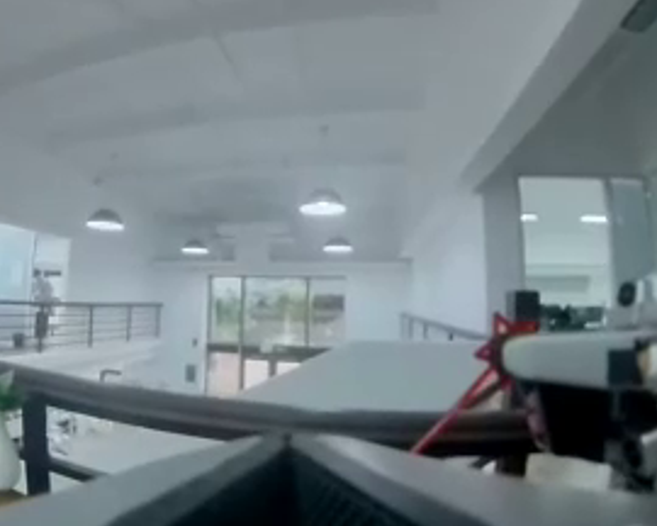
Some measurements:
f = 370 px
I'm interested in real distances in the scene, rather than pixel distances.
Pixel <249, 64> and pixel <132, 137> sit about 2015 mm from each other.
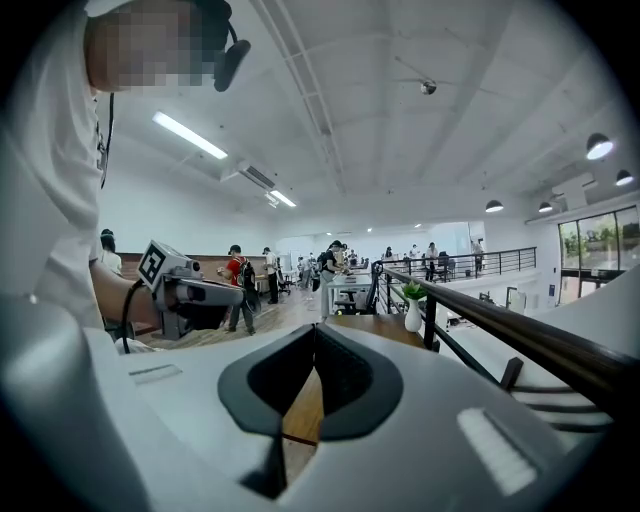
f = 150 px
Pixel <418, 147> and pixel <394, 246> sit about 3162 mm from each other.
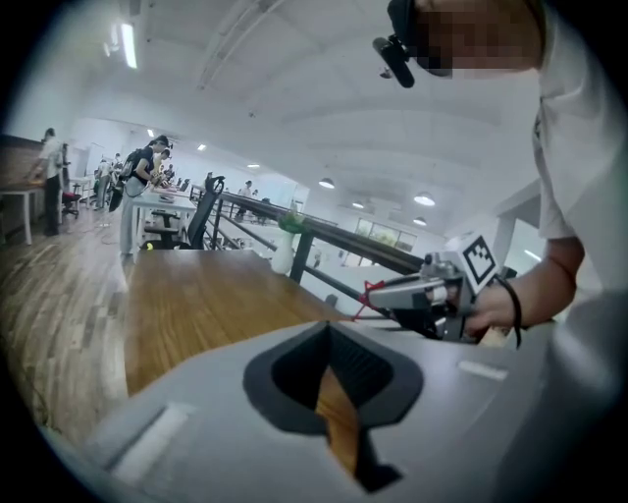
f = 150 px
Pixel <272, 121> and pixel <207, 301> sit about 5033 mm from each other.
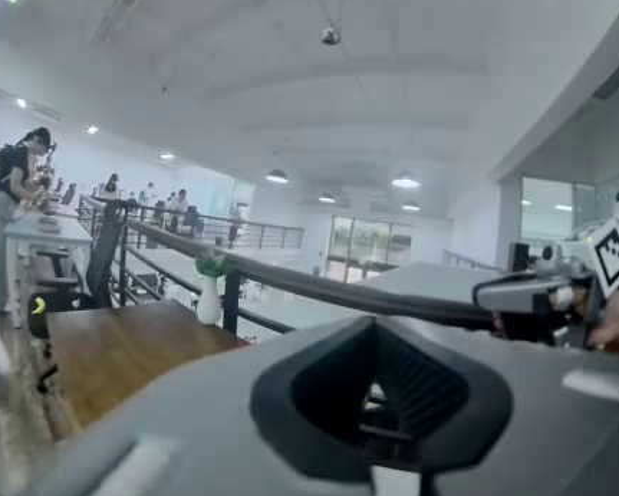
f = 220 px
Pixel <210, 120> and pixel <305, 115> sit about 2157 mm from each other.
